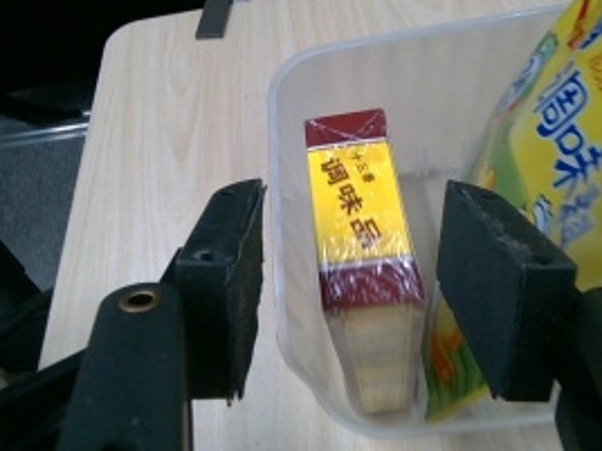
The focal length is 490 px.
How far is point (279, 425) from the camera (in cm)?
21.3
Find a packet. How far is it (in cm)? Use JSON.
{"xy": [369, 277], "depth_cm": 11.2}
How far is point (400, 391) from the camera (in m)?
0.17
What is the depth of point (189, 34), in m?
0.37
